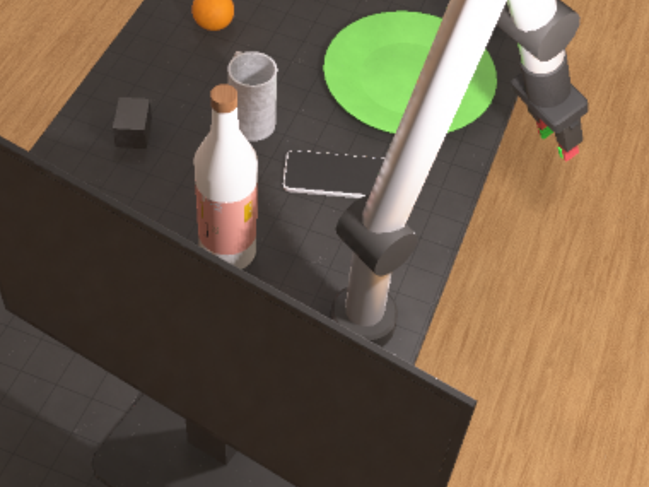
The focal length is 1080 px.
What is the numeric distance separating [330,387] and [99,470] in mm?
419

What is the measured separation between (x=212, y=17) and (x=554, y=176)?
1069mm

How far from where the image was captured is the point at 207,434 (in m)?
1.23

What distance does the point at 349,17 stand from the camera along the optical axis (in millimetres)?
1735

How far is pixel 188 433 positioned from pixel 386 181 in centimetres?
37.4

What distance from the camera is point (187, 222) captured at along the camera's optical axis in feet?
4.84

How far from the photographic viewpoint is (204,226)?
1370 millimetres

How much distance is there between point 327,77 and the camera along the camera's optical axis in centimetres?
162.6

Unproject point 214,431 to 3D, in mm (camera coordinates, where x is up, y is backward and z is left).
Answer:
(-203, -1180, 119)

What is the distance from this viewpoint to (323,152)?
61.18 inches

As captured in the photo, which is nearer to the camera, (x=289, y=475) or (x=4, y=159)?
(x=4, y=159)

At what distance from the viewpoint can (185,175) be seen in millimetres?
1525

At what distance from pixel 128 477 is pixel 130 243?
38.9cm

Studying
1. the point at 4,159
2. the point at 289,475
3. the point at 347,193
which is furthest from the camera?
the point at 347,193

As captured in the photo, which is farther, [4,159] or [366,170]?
[366,170]

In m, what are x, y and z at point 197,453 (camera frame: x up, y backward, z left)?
(-0.245, -1.271, 0.148)

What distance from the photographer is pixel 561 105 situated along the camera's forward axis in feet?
4.22
